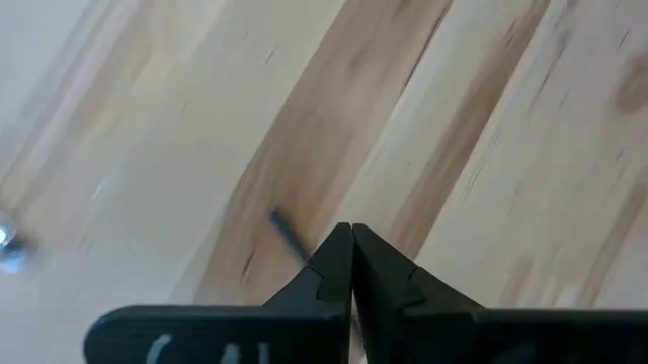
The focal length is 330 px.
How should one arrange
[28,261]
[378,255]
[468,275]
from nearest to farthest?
[378,255] < [28,261] < [468,275]

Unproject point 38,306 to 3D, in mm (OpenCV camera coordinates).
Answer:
(-114, 48, 129)

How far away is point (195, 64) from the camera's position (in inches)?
5.41

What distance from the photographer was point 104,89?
132 millimetres

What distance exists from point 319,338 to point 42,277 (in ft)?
0.484

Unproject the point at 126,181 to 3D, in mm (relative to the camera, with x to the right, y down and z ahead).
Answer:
(-82, -2, 133)

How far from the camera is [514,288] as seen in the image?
0.161 m

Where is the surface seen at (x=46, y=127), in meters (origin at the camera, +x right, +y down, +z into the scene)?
(-0.111, -0.023, 0.129)

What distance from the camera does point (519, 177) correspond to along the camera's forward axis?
0.529 ft

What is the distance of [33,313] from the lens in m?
0.129

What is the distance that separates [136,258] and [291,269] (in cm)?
6.4

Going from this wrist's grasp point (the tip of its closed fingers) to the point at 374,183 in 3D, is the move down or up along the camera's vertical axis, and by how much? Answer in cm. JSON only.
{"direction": "up", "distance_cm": 2.0}

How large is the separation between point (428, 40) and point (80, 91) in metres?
0.152

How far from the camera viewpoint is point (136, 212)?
0.440 ft

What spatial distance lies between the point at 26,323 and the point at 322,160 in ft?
0.442

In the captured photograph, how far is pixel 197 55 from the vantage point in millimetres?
137

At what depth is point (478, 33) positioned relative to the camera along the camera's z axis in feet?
0.516

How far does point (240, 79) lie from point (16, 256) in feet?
0.370

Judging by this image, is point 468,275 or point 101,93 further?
point 468,275

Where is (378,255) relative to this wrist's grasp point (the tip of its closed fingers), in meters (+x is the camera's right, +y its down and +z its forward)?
(0.003, -0.002, -0.028)

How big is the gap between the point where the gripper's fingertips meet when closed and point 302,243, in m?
0.041

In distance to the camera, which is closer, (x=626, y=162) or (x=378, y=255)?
(x=378, y=255)

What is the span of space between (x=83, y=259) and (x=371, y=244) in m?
0.119

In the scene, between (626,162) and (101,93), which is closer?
(101,93)

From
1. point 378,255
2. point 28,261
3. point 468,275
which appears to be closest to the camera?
point 378,255

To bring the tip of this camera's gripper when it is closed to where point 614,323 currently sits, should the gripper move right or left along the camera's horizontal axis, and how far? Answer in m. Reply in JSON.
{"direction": "right", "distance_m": 0.021}

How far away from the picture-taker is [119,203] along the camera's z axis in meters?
0.133
